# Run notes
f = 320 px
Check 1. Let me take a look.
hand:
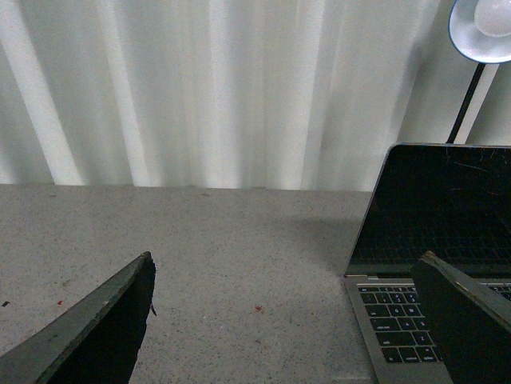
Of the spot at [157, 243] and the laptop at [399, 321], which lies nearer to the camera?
the laptop at [399, 321]
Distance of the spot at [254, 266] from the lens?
452 mm
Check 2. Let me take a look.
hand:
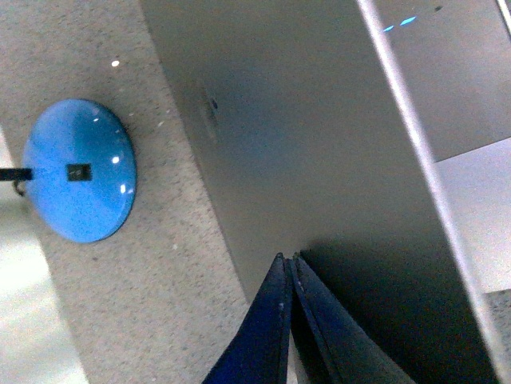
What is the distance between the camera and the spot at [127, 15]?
274 mm
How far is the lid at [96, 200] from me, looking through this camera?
284 mm
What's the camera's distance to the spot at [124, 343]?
321 mm
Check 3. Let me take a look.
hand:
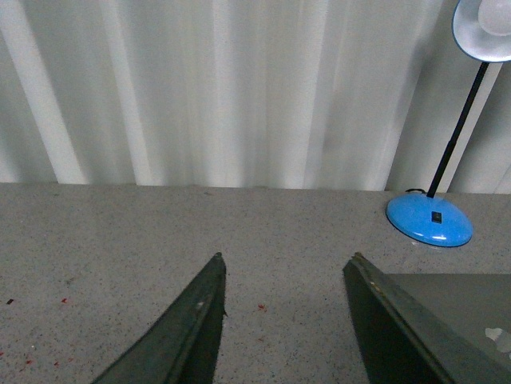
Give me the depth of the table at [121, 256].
458 mm
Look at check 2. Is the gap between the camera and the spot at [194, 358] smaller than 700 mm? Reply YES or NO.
YES
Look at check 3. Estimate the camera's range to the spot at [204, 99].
545 mm
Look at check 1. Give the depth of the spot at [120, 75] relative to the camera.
512 mm
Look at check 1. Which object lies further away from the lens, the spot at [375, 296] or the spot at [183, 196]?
the spot at [183, 196]
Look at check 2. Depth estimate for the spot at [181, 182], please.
271 mm
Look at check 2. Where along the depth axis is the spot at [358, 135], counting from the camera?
69 mm
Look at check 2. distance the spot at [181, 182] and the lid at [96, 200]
82 mm
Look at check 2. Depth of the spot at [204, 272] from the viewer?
272 mm
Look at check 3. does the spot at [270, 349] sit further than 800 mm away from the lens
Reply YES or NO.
NO
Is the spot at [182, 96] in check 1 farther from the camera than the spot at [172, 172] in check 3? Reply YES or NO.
NO
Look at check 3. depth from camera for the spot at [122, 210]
557 mm
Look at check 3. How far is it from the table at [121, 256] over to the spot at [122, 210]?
122 mm
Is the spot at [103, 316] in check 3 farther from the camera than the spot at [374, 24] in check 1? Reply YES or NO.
NO
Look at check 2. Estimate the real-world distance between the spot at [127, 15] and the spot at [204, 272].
233 mm
